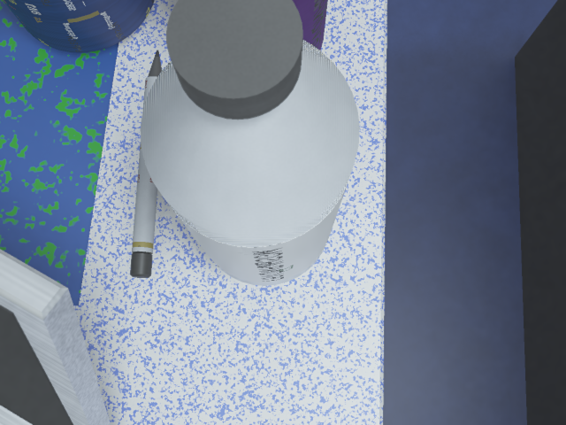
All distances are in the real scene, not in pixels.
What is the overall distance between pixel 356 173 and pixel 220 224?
0.539 feet

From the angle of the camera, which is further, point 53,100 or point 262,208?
point 53,100

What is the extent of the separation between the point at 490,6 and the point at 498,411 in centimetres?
73.8

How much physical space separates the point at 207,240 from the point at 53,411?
3.14 inches

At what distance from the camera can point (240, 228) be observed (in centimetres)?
19.6

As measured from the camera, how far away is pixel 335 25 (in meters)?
0.366

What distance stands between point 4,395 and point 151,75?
0.173 metres

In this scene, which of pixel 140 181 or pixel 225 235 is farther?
pixel 140 181

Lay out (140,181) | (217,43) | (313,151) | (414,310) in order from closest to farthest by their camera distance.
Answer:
(217,43)
(313,151)
(140,181)
(414,310)

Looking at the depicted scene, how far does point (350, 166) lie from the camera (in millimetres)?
202

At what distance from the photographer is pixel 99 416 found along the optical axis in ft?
0.737

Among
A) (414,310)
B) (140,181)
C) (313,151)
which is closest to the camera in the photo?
(313,151)

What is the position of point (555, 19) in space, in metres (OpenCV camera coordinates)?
(0.429, -0.303, 1.049)

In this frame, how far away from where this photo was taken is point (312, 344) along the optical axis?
33.0cm

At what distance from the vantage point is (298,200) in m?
0.191

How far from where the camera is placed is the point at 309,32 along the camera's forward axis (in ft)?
1.029

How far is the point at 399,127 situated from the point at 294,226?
105.0cm

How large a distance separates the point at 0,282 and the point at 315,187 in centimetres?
9.0

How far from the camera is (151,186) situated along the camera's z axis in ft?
1.107

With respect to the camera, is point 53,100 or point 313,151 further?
point 53,100

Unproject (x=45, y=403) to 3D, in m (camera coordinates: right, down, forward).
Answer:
(-0.080, 0.064, 0.224)

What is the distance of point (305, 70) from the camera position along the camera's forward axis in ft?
0.573

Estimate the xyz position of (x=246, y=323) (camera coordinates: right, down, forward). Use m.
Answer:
(-0.018, 0.055, 0.332)
